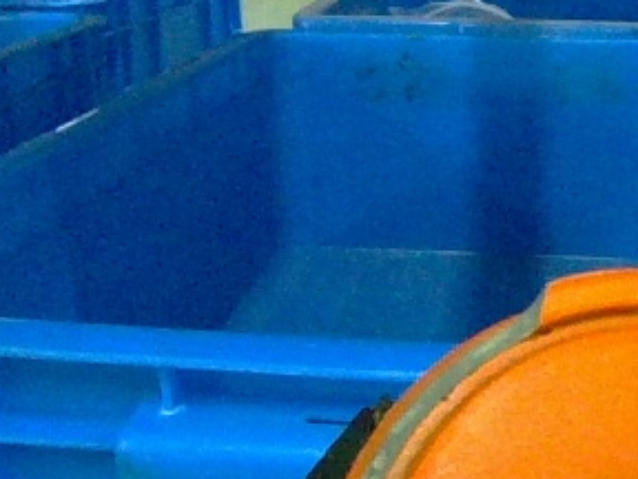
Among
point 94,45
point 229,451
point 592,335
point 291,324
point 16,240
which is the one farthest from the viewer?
point 94,45

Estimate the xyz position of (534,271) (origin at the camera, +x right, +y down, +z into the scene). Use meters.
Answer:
(0.146, 0.022, 0.593)

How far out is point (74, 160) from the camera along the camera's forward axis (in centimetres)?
38.1

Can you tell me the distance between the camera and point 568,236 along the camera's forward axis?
0.600 metres

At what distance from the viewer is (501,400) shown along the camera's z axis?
0.230 ft

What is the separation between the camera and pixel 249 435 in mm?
205

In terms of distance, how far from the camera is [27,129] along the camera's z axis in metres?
0.570

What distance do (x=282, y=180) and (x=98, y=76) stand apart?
15.3 cm

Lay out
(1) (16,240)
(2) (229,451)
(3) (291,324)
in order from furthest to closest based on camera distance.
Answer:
(3) (291,324)
(1) (16,240)
(2) (229,451)

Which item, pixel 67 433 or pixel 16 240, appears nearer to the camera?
pixel 67 433

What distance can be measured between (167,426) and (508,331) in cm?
14.9

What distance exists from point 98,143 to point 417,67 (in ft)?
0.832

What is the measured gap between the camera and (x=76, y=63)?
0.631 metres

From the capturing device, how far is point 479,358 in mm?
71

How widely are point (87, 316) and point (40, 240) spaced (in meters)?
0.047

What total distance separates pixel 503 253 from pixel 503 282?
4.1cm

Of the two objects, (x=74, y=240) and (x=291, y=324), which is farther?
(x=291, y=324)

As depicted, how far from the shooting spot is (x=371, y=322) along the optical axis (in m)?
0.551

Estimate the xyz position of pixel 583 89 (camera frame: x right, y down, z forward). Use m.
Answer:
(0.172, -0.098, 0.563)

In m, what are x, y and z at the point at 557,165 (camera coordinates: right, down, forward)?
(0.160, -0.050, 0.585)

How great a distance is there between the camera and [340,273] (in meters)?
0.612

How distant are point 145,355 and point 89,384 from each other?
0.88 inches

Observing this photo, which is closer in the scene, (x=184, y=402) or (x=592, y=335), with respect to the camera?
(x=592, y=335)
